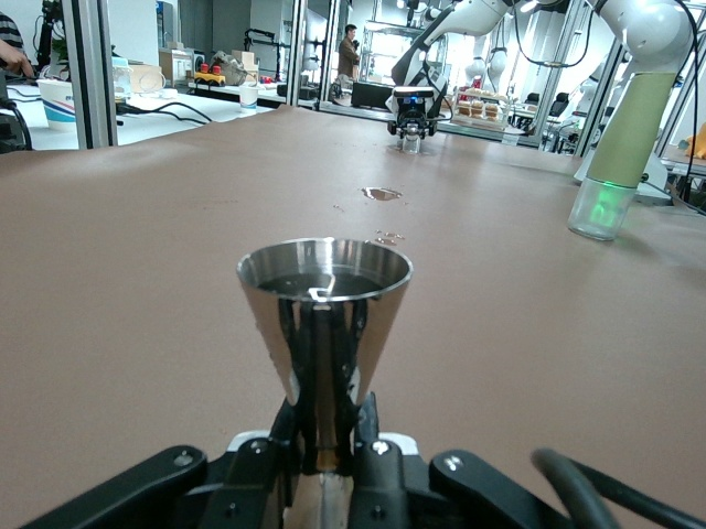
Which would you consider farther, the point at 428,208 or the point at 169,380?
the point at 428,208

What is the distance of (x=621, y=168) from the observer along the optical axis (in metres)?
0.601

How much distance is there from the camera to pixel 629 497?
214mm

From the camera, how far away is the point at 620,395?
0.294 m

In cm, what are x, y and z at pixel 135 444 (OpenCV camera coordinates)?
(-10.5, 8.4, 20.2)

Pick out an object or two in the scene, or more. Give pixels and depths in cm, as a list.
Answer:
- metal cup (323, 320): 9.5 cm

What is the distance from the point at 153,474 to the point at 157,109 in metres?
1.274

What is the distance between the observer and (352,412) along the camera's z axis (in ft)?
0.387

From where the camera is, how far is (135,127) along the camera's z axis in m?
0.935

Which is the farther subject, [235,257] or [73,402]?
[235,257]

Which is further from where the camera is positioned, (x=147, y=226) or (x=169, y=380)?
(x=147, y=226)

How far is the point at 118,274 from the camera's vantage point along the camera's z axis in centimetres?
34.2

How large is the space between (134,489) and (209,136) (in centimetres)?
95.4

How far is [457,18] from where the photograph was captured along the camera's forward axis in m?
1.186

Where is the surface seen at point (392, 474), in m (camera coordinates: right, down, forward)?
(0.009, 0.051, 0.105)

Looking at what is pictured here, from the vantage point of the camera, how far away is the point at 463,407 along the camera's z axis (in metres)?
0.261

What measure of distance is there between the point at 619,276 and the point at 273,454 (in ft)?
1.711

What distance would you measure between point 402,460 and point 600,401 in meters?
0.231
